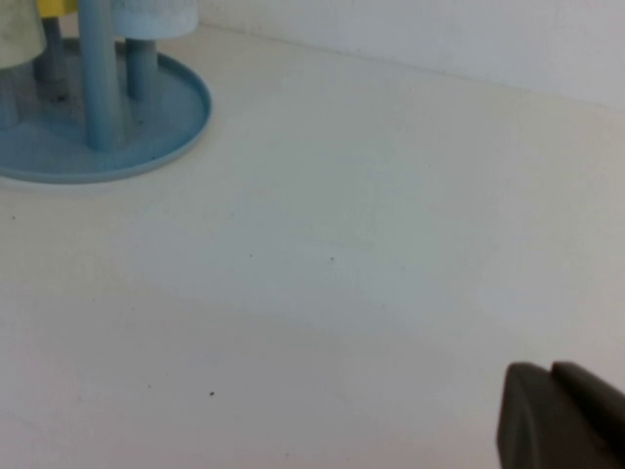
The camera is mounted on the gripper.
Is the spot at pixel x=457, y=226 or is the spot at pixel x=316, y=121 the farther one from the camera?
[A] the spot at pixel x=316, y=121
[B] the spot at pixel x=457, y=226
[A] the spot at pixel x=316, y=121
I'm trying to figure out how much farther back the spot at pixel x=155, y=198 is than the spot at pixel x=54, y=432. Any idea?
[A] 0.12m
[B] 0.27m
[A] 0.12m
Does the camera see the spot at pixel x=174, y=218 at a greater distance than the stand located at x=147, y=137?
[A] Yes
[B] No
[B] No
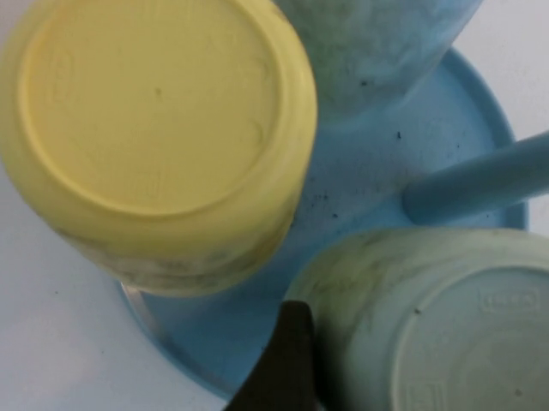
Is the spot at pixel x=396, y=197 or is the yellow cup located at x=154, y=111 the farther one from the camera?
[A] the yellow cup located at x=154, y=111
[B] the spot at pixel x=396, y=197
[B] the spot at pixel x=396, y=197
I'm trying to figure out how much farther back the spot at pixel x=372, y=157 is than the spot at pixel x=147, y=49. Any idea?
[A] 0.05m
[B] 0.15m
[C] 0.09m
[D] 0.26m
[B] 0.15m
Does the camera see the spot at pixel x=280, y=180 at a greater distance than the spot at pixel x=356, y=146?
[A] Yes
[B] No
[B] No
